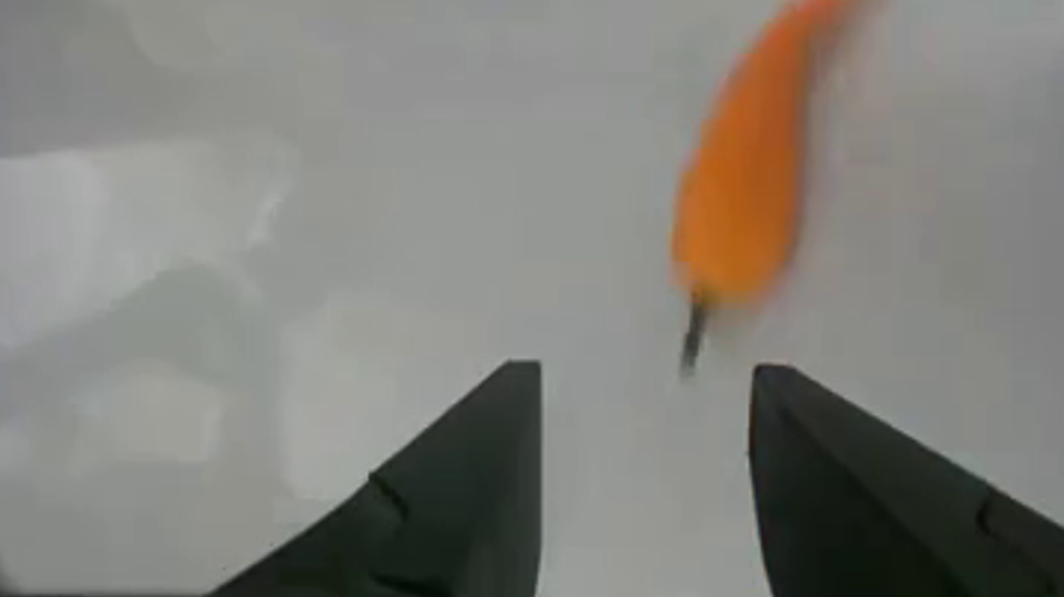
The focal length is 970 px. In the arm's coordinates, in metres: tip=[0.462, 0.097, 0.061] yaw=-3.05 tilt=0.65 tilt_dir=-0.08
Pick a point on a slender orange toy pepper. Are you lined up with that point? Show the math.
Slender orange toy pepper: at (741, 194)
Where the gripper would land if lowered vertically: (846, 279)
Error right in the image ~ -0.014 m
Error up in the image ~ 0.014 m
Image right, in the arm's axes = (cos(yaw), sin(yaw)) = (cos(-3.05), sin(-3.05)) = (-0.996, -0.091)
Image up, in the arm's axes = (-sin(yaw), cos(yaw)) = (0.091, -0.996)
Move = error right * image right + error up * image up = -0.014 * (-0.996, -0.091) + 0.014 * (0.091, -0.996) = (0.015, -0.013) m
Goal = tip + move = (0.462, 0.097) + (0.015, -0.013) = (0.477, 0.084) m
Length of the move = sqrt(0.015**2 + (-0.013)**2) = 0.01985 m
Lined up (within 0.02 m)? 0.01985 < 0.02, so yes
